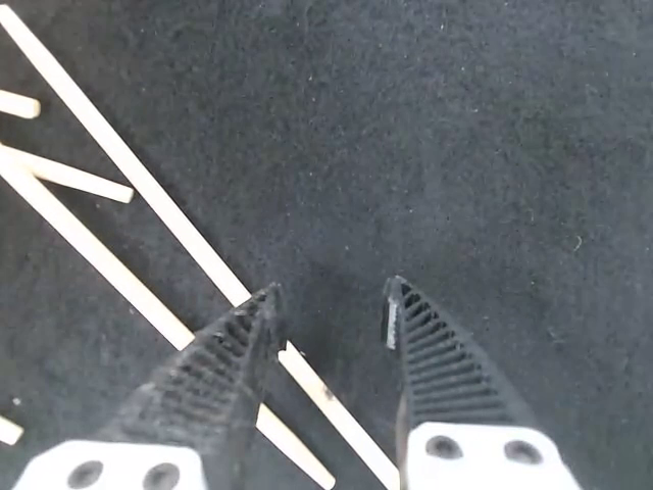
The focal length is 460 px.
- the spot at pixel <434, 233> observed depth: 15 centimetres
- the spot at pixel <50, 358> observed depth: 14 centimetres
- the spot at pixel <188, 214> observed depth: 14 centimetres
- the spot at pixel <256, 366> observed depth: 10 centimetres
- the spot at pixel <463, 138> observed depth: 15 centimetres
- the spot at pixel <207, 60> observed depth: 15 centimetres
